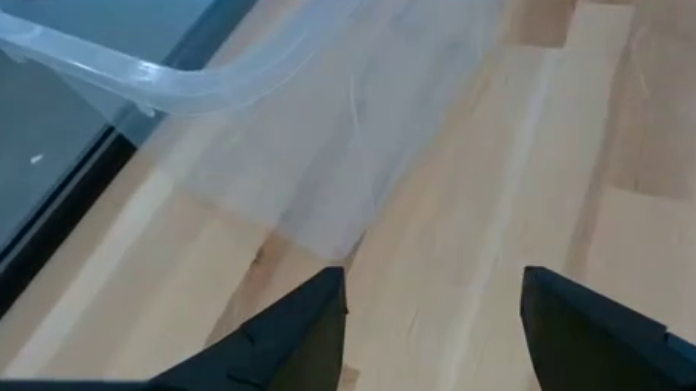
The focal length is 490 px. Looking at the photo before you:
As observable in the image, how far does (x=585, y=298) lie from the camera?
83 millimetres

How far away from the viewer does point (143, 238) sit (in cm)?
32.9

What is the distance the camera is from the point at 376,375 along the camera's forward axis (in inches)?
9.36

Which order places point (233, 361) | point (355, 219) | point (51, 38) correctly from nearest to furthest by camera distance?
point (233, 361)
point (51, 38)
point (355, 219)

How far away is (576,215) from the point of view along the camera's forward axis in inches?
10.20

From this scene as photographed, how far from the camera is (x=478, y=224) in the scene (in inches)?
10.67

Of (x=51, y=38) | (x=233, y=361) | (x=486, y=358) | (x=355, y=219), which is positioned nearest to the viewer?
(x=233, y=361)

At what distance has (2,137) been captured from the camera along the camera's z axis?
70.50 inches

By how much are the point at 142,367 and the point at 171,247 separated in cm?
7.6

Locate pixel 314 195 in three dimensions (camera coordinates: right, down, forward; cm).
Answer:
(-2.1, 0.0, 31.3)

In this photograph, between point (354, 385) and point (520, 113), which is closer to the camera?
point (354, 385)

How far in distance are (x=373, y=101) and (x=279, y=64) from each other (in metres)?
0.199

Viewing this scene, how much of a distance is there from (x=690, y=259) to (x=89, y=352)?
32.7 cm

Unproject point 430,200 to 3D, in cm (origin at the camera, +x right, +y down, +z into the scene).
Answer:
(4.9, 0.3, 28.9)

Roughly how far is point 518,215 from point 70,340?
0.270m

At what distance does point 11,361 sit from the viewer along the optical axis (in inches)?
11.71

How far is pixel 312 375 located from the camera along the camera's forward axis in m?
0.078

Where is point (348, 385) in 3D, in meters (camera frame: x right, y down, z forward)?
(0.000, 0.093, 0.238)

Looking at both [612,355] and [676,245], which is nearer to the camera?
[612,355]

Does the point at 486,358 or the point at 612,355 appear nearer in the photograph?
the point at 612,355

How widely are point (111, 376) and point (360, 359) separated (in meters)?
0.140

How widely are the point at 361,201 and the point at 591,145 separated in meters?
0.140

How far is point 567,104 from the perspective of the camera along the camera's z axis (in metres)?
0.304
